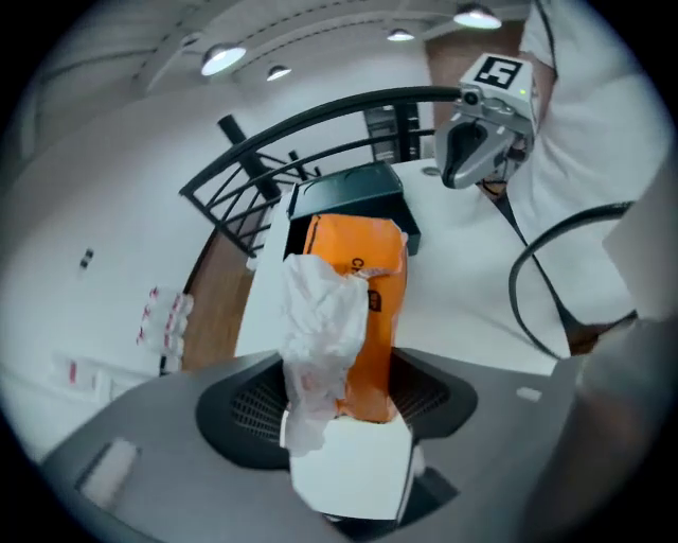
Tell me how far it is between the crumpled white tissue seen at column 318, row 328 and the pack seen at column 372, row 355. Use inches. Number only.
1.3
Kindly provide the distance between the point at column 207, row 326 and the point at column 219, row 290. Use inches. Number only.
17.4
How far does the camera sit from the point at column 207, row 326 (inches)? Number only.
55.5
Tell me how far it is between the point at column 257, row 274 and the point at column 485, row 304. Use inches. Number only.
18.6
What's the range from the camera to the pack seen at column 372, row 355 (inches)? Number only.
2.9
Of the point at column 257, row 274 and the crumpled white tissue seen at column 318, row 328, which lies nearer to the camera?
crumpled white tissue seen at column 318, row 328
How far is the point at column 372, row 348 from the point at column 361, row 267 (inches)? Number only.
1.6
So how far away from us is the point at column 361, row 267 in this picture (inches)? Number only.
3.1
